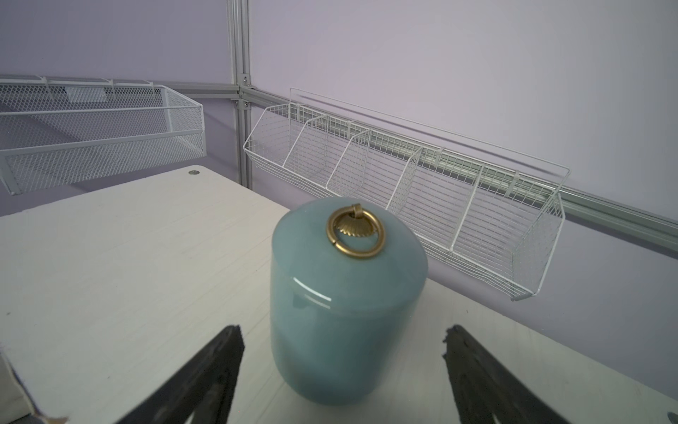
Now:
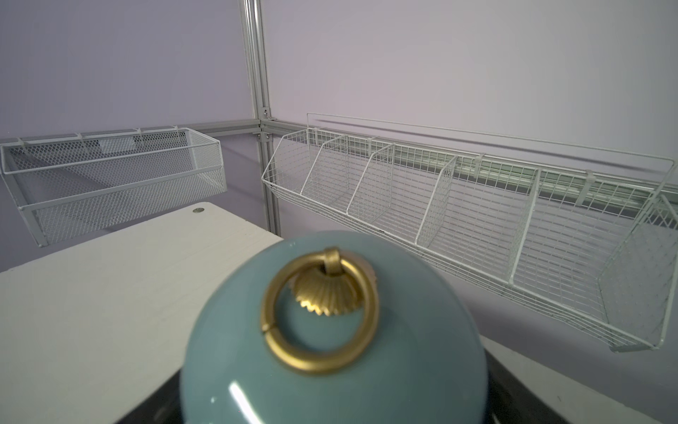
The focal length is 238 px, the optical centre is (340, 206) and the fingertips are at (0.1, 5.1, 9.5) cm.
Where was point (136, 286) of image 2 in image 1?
[153, 233]
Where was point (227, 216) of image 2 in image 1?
[222, 180]
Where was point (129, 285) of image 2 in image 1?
[146, 232]
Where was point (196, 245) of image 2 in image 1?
[199, 204]
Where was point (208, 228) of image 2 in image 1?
[206, 189]
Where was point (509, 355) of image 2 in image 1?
[441, 288]
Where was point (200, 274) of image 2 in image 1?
[210, 227]
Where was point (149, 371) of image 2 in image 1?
[187, 293]
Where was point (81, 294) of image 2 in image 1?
[102, 237]
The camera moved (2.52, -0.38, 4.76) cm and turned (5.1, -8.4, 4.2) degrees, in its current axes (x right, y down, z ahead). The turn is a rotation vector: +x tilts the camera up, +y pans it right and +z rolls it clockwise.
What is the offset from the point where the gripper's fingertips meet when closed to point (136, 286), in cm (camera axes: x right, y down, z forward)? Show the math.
Match in image 1: (153, 233)
Lens distortion: small
Without the rotation = (153, 233) rotated by (-5.1, 8.4, -4.2) degrees = (205, 263)
Shift in x = 205 - 136 = 69 px
Pixels from centre = 205 - 340 = -135 px
Depth = (focal length * move right - pixels from centre * move ahead) / shift = (238 * 2.52 - (-135) * 4.76) / 69 = (599.76 - (-642.6)) / 69 = 1242.36 / 69 = 18.0 cm
Right of the camera: about -15.6 cm
Down from the camera: about 5.7 cm
Offset = (right, down, depth) - fingertips = (-15.6, 5.7, 18.0) - (0.1, 5.1, 9.5) = (-15.7, 0.6, 8.5) cm
Between the fingers? no
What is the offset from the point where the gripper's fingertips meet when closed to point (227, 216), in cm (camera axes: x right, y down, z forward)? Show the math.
Match in image 1: (222, 180)
Lens distortion: small
Without the rotation = (222, 180) rotated by (-5.1, 8.4, -4.2) degrees = (262, 209)
Shift in x = 262 - 227 = 35 px
Pixels from centre = 262 - 340 = -78 px
Depth = (focal length * move right - pixels from centre * move ahead) / shift = (238 * 2.52 - (-78) * 4.76) / 35 = (599.76 - (-371.28)) / 35 = 971.04 / 35 = 27.7 cm
Right of the camera: about -13.3 cm
Down from the camera: about 1.1 cm
Offset = (right, down, depth) - fingertips = (-13.3, 1.1, 27.7) - (0.1, 5.1, 9.5) = (-13.4, -4.0, 18.2) cm
Between the fingers? no
